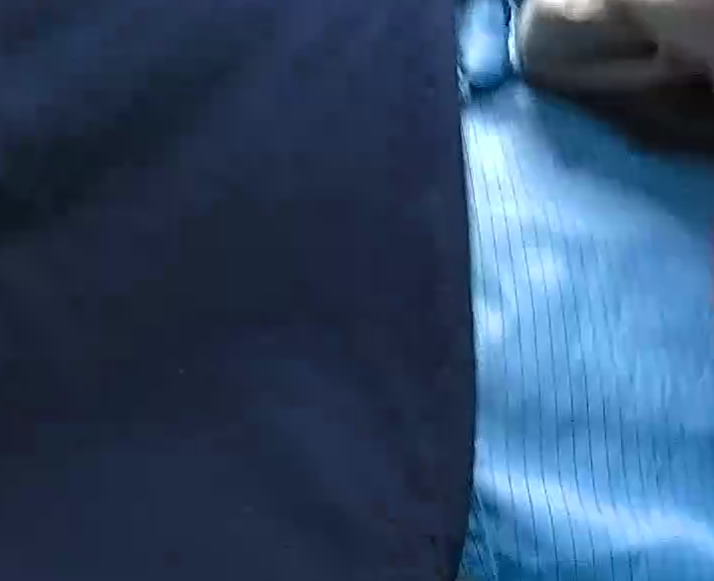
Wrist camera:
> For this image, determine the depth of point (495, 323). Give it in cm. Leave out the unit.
18.3
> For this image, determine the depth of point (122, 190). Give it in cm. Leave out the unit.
14.7
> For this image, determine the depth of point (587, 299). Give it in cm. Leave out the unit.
18.2
